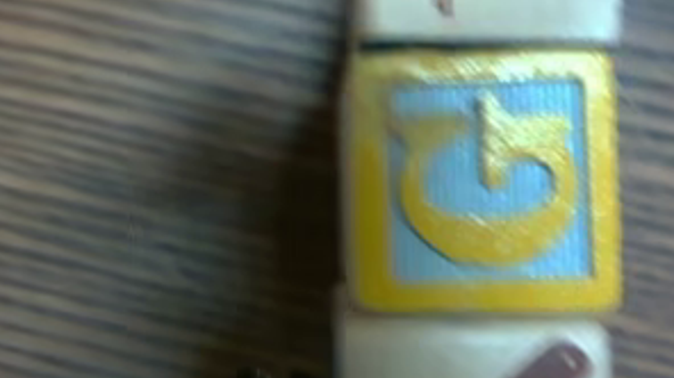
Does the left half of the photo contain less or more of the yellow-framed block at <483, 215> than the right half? less
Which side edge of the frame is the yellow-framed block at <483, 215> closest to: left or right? right
